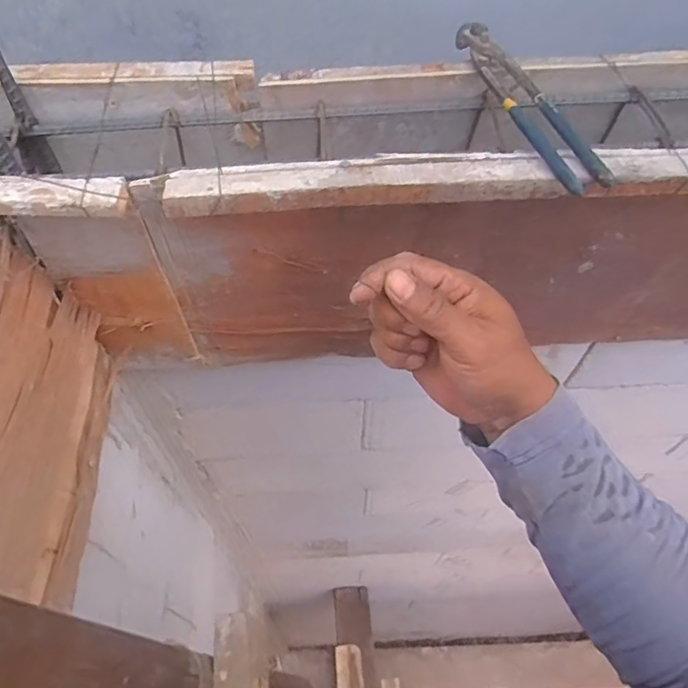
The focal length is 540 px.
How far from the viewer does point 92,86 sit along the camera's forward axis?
1.633 ft

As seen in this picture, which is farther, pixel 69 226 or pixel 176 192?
pixel 69 226

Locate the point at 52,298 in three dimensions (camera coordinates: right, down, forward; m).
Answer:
(-0.287, -0.046, 0.519)

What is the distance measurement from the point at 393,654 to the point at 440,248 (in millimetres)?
1860

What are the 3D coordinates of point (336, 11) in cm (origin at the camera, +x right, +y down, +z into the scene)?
(-1.7, -70.8, 109.4)

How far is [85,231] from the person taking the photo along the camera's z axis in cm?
48.1

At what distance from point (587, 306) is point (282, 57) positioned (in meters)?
0.90

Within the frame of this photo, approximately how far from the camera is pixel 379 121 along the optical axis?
540 millimetres

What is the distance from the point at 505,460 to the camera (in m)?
0.39

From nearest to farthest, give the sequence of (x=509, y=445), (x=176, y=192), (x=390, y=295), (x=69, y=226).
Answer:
(x=390, y=295)
(x=509, y=445)
(x=176, y=192)
(x=69, y=226)

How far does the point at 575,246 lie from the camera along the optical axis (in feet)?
1.85

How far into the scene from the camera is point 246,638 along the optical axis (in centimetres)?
55.4

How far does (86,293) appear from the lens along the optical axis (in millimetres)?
557

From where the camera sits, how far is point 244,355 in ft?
2.24

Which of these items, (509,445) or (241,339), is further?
(241,339)

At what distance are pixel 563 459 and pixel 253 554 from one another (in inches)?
53.06

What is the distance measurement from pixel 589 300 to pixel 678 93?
0.23m

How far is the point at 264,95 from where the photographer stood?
507 millimetres

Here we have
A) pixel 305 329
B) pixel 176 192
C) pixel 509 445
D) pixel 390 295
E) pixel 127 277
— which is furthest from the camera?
pixel 305 329

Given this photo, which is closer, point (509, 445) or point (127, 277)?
point (509, 445)

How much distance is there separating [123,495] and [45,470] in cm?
25.6

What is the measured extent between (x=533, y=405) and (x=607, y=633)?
0.550 feet

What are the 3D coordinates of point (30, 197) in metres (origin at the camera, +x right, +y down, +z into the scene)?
(-0.253, -0.119, 0.417)
